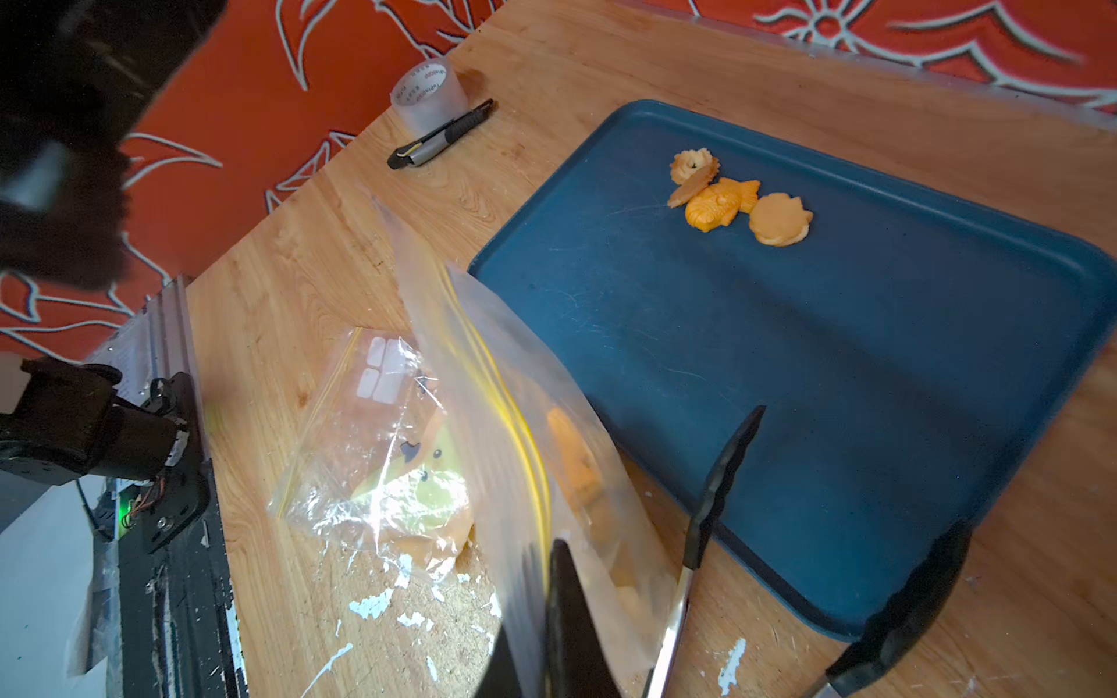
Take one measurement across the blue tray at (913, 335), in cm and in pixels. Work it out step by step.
Real size ≈ 27.4 cm
Opposite edges: (648, 471), (918, 185)
Size in pixels = √((918 − 648)² + (471 − 185)²) = 393 px
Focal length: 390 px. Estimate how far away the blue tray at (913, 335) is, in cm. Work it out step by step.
Depth = focal length × real size ÷ size in pixels = 390 × 27.4 ÷ 393 = 27.2 cm
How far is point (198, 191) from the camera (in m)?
0.573
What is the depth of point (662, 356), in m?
0.297
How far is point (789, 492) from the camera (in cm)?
23.6
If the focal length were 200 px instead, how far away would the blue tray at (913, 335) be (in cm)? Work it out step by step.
Depth = focal length × real size ÷ size in pixels = 200 × 27.4 ÷ 393 = 13.9 cm
